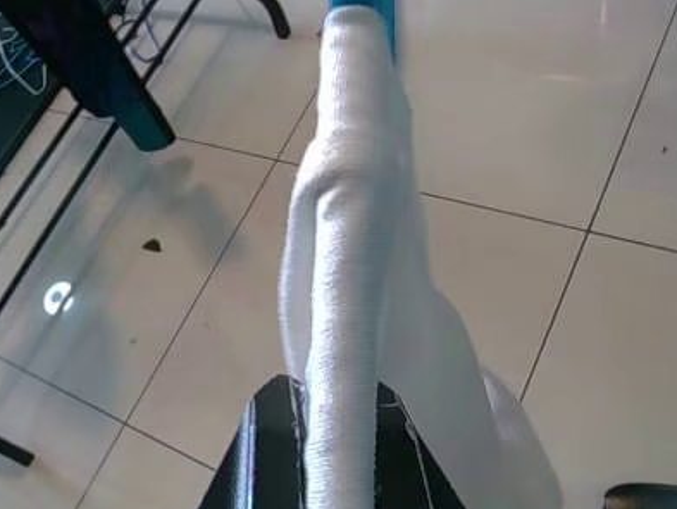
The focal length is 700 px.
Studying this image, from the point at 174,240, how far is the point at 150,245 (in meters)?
0.048

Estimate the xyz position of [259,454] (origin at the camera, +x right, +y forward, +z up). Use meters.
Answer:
(-0.009, 0.076, -0.022)

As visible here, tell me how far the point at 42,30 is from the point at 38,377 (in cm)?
57.2

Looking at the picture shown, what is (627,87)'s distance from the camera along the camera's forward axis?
121.1 centimetres

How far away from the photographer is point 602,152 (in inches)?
45.60

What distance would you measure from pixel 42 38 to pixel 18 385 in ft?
1.908

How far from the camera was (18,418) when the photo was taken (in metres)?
1.129

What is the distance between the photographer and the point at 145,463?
3.377 feet

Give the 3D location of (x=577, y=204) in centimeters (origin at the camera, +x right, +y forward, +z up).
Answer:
(36.5, 112.1, 7.6)

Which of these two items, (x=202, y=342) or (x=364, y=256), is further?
(x=202, y=342)

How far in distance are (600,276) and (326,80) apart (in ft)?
3.336

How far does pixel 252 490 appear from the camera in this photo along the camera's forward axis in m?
0.070

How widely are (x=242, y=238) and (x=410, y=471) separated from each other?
3.818 ft

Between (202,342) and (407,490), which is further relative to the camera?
(202,342)

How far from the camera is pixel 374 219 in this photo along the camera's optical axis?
9.1cm

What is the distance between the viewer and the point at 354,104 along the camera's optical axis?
10.2 centimetres

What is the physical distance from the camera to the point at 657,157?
113.1 cm

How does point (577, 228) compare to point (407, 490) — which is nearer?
point (407, 490)

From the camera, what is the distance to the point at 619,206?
43.35 inches

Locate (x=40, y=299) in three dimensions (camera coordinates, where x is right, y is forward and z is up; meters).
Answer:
(-0.557, 1.259, -0.082)

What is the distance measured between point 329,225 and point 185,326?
1.101 m
